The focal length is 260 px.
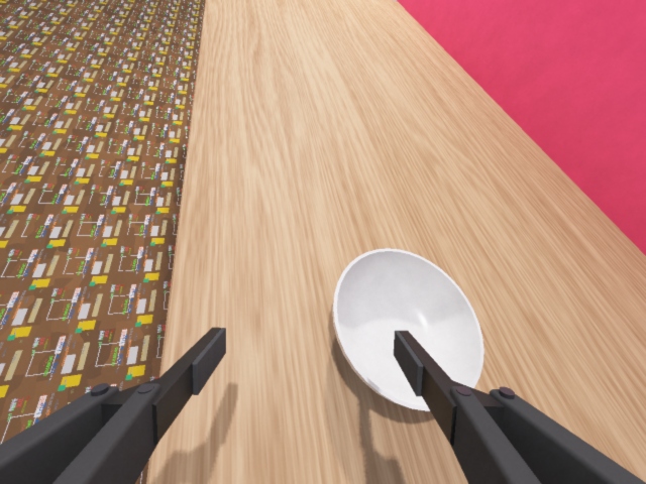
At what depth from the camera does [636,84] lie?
49.7 centimetres

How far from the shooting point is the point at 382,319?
0.925ft

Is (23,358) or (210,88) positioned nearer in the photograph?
(210,88)

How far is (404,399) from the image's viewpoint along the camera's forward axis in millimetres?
214

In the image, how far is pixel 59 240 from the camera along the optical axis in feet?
3.429

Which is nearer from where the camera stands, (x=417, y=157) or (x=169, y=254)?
(x=417, y=157)

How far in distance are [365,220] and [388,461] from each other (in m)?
0.259

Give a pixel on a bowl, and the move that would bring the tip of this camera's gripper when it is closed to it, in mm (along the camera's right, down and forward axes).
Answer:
(409, 304), offset (105, 16, 154)

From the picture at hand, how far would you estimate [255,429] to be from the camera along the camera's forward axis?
0.206 m

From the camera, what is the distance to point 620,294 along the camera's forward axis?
40.9cm

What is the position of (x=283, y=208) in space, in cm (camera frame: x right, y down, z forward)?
(-5.2, -4.4, 34.1)

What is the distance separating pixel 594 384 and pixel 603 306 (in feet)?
0.472

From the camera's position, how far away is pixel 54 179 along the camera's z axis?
118.7cm

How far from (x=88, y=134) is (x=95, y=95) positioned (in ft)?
1.236

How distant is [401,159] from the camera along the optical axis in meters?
0.473

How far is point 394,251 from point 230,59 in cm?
51.9

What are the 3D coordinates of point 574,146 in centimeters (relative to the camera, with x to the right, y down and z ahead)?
(56.7, -21.5, 58.9)

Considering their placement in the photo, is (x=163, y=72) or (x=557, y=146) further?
(x=163, y=72)
